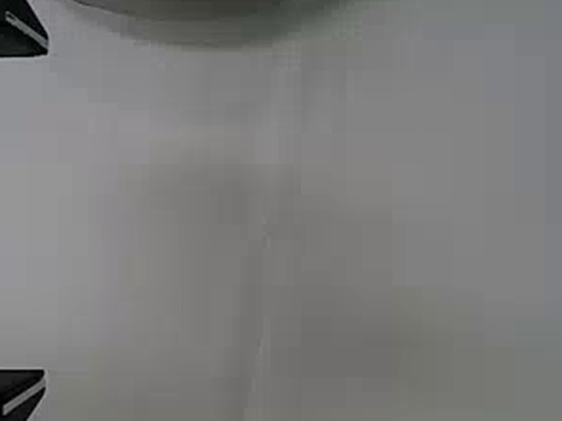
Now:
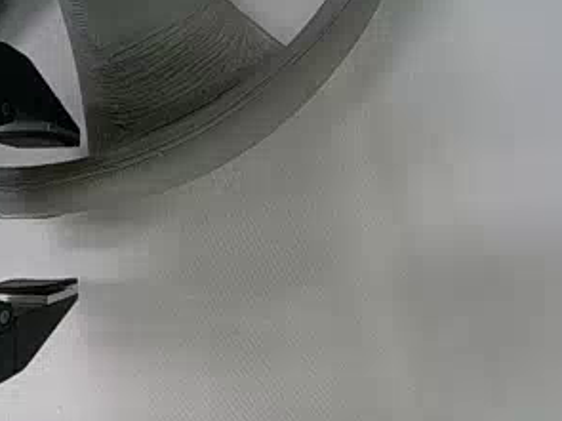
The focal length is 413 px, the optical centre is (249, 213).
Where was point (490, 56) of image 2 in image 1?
[400, 29]
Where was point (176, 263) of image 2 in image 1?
[150, 79]
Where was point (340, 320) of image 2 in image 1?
[241, 156]
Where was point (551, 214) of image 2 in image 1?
[394, 142]
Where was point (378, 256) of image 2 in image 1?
[281, 125]
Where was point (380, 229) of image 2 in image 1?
[288, 109]
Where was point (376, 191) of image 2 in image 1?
[296, 84]
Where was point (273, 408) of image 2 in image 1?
[178, 194]
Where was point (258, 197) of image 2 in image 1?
[220, 57]
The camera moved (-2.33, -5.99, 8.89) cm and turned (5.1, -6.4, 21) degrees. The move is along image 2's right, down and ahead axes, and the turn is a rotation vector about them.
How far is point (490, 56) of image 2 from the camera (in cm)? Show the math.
Same point in image 1: (400, 29)
Lens distortion: small
Corrected for the turn = (400, 29) rotated by (-5.1, 6.4, -21) degrees = (375, 15)
Disparity in x = 375 - 490 = -115 px
Pixels from centre = 375 - 249 = 126 px
Depth = (focal length * move right - pixels from centre * move ahead) / disparity = (413 * (-2.33) - 126 * 8.89) / (-115) = (-962.29 - 1120.14) / (-115) = -2082.43 / (-115) = 18.1 cm
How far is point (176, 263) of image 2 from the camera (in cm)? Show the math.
Same point in image 1: (150, 79)
Lens distortion: small
Corrected for the turn = (150, 79) rotated by (-5.1, 6.4, -21) degrees = (165, 154)
Disparity in y = 154 - 263 = -109 px
Pixels from centre = 154 - 213 = -59 px
Depth = (focal length * move down - pixels from centre * move ahead) / disparity = (413 * (-5.99) - (-59) * 8.89) / (-109) = (-2473.87 - (-524.51)) / (-109) = -1949.36 / (-109) = 17.9 cm
